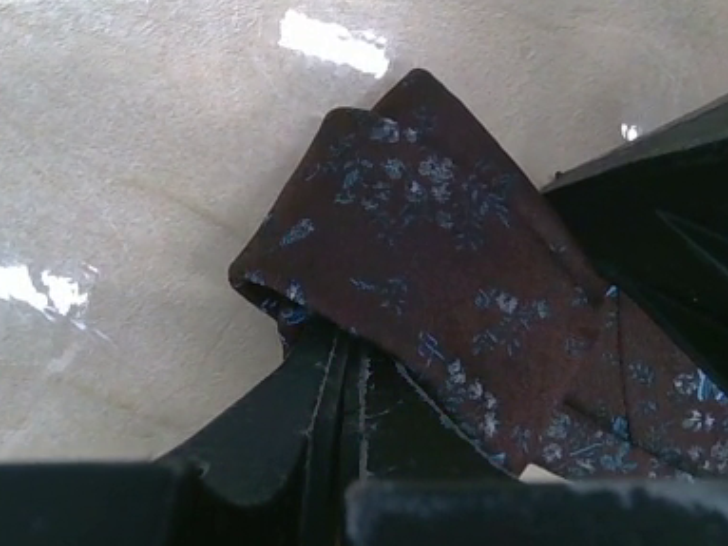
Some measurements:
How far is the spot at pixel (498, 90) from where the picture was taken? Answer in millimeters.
around 164 millimeters
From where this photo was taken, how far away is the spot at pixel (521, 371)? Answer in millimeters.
around 126 millimeters
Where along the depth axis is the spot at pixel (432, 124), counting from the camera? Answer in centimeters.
around 13.2 centimeters
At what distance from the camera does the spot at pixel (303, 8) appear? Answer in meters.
around 0.152 meters
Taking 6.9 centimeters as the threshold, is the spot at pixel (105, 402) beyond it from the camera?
yes
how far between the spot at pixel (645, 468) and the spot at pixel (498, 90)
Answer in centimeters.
around 9.8 centimeters
